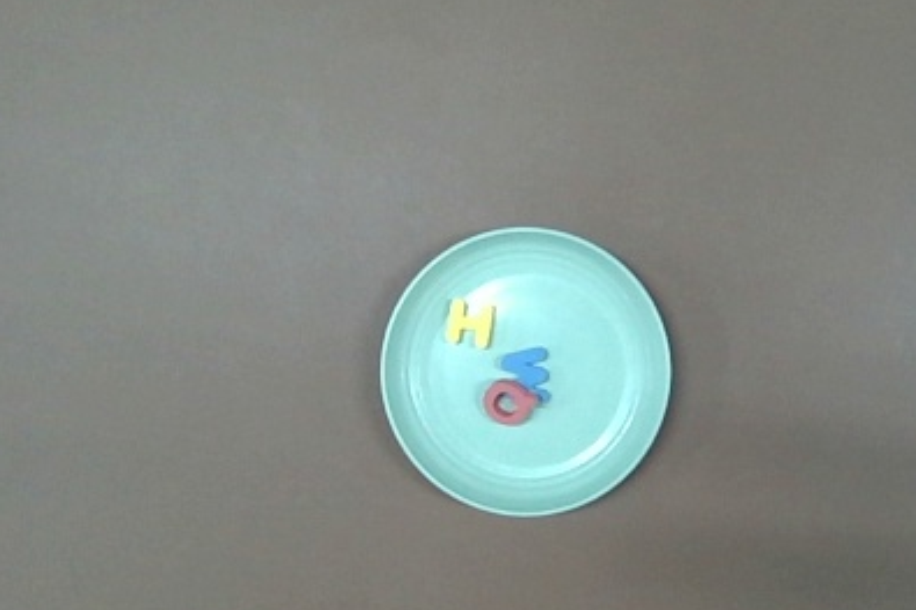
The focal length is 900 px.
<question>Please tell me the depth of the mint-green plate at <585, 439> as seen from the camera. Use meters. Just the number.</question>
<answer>0.642</answer>
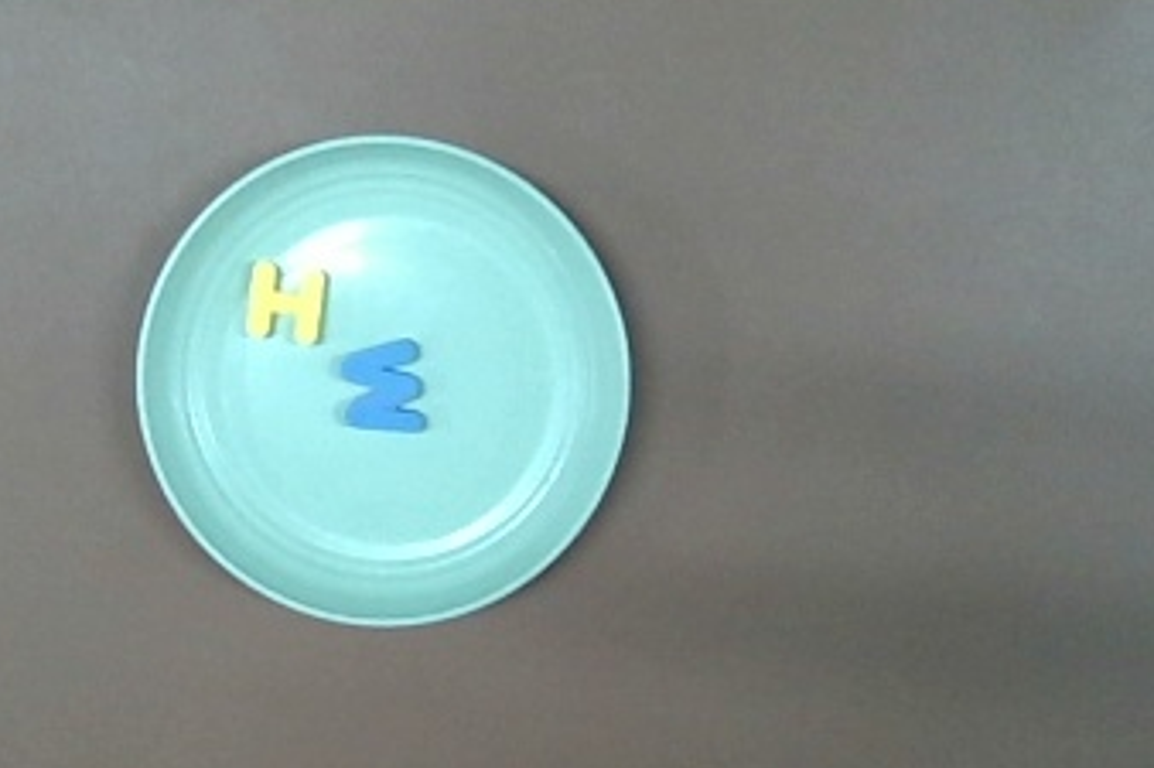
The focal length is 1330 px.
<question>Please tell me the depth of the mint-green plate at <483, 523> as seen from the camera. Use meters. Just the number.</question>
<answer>0.560</answer>
